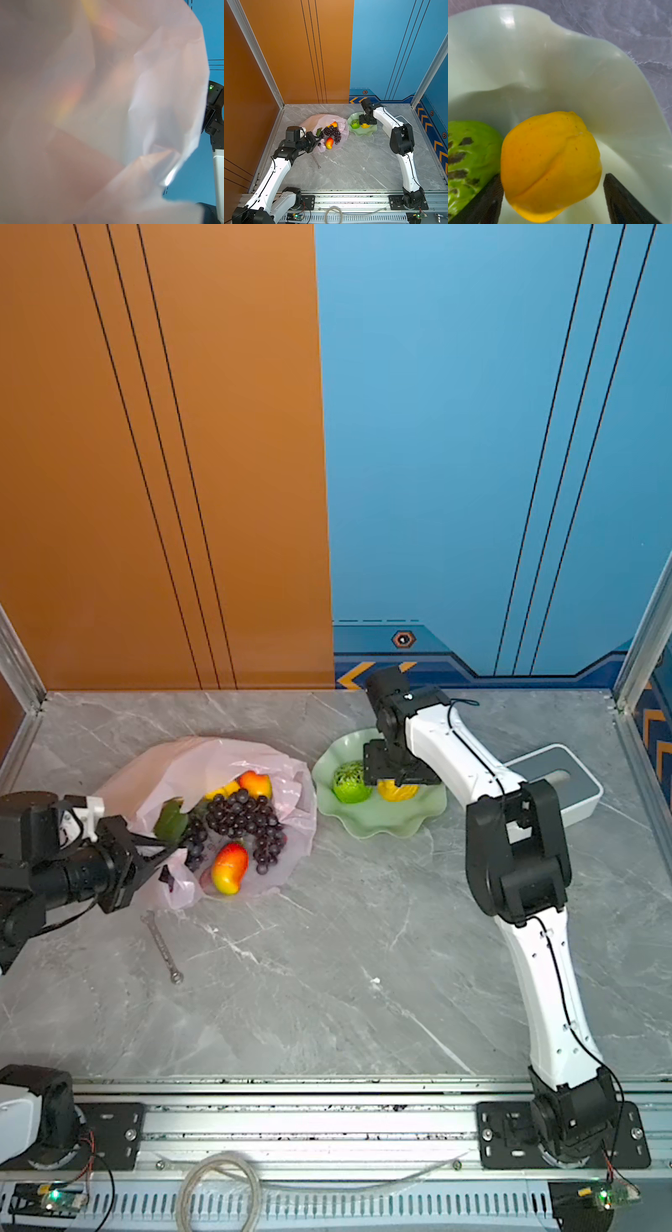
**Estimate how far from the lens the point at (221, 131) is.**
267 millimetres

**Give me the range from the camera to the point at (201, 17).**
418 millimetres

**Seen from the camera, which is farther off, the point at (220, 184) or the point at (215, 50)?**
the point at (215, 50)

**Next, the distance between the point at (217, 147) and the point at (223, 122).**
57 millimetres

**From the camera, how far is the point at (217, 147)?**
270 millimetres

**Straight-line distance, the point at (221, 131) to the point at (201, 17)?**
399 millimetres

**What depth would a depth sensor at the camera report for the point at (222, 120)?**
270 millimetres

